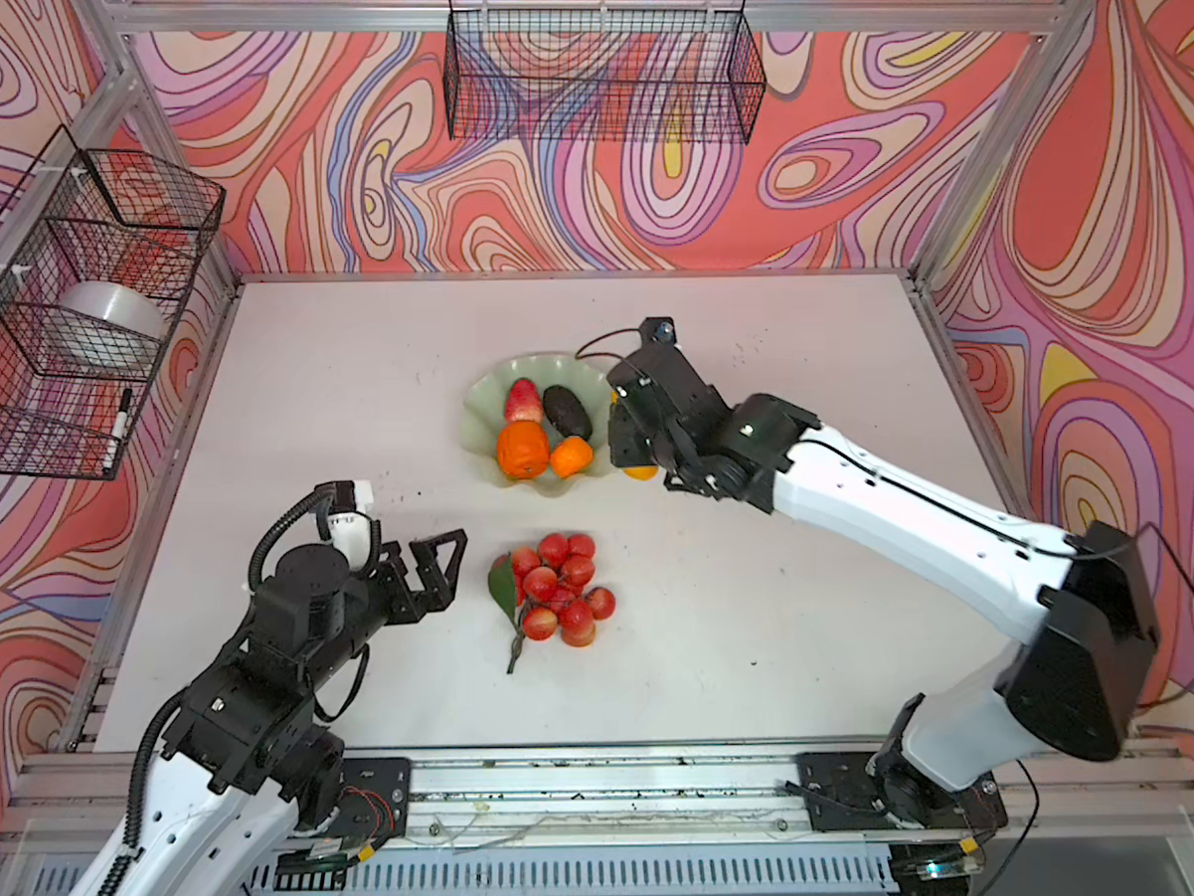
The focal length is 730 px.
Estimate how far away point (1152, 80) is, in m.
0.81
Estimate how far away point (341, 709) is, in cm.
64.1
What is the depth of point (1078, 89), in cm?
93.6
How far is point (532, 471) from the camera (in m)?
0.96
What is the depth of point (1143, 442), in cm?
81.4
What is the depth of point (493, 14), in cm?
90.5
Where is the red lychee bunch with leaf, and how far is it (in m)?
(547, 590), 0.825 m
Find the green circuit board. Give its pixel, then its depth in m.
(298, 868), 0.721 m
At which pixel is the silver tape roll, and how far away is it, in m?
(100, 312), 0.755 m
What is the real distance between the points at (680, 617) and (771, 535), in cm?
16.9
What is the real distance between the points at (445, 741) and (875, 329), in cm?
87.4
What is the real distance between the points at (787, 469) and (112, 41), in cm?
94.9
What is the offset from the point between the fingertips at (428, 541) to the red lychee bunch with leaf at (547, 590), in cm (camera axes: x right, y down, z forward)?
12.5, 7.0, 5.4
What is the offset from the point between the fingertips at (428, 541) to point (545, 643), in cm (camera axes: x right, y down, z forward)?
12.3, 12.9, 5.1
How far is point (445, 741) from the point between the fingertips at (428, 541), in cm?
23.2
